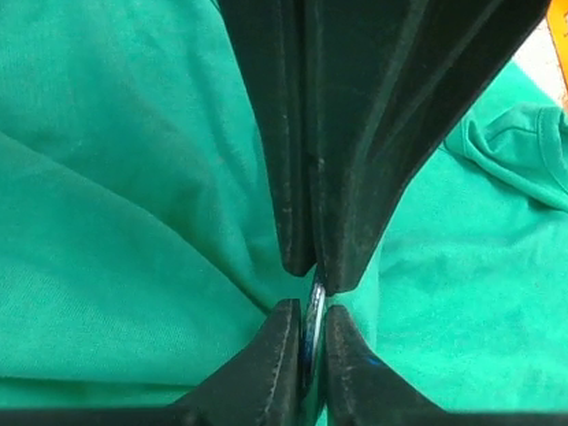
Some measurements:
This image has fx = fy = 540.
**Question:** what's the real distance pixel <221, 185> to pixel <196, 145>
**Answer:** 0.8 inches.

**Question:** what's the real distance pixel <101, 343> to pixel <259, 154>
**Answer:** 3.8 inches.

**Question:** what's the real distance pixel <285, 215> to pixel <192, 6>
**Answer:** 5.8 inches.

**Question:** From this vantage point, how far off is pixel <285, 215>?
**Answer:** 4.4 inches.

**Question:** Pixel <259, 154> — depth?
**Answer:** 8.2 inches.

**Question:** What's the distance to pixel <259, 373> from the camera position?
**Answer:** 3.6 inches.

